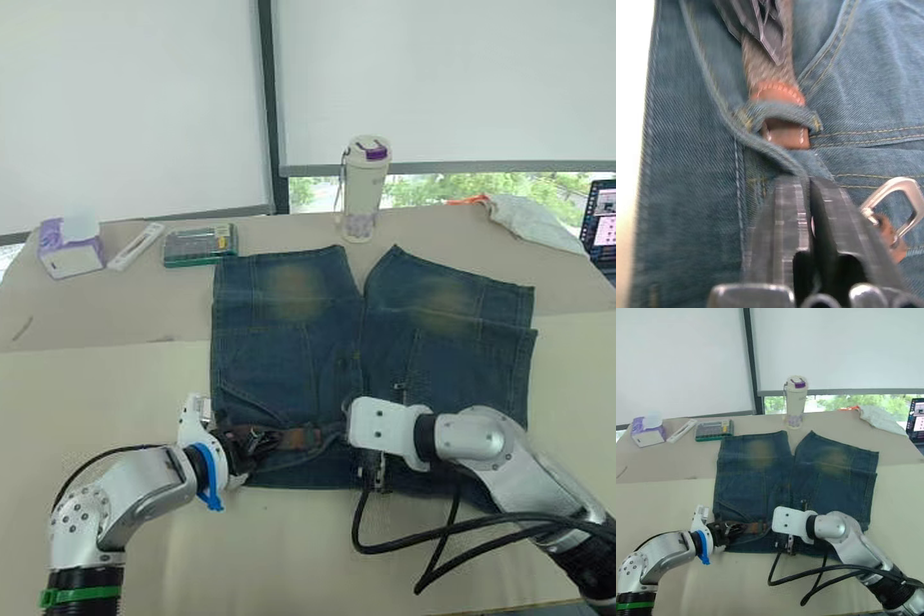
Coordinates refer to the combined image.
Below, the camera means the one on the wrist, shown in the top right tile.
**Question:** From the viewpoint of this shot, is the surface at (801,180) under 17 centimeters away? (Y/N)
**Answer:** Y

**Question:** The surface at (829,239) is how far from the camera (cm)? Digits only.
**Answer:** 6.3

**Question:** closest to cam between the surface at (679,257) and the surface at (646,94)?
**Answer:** surface at (679,257)

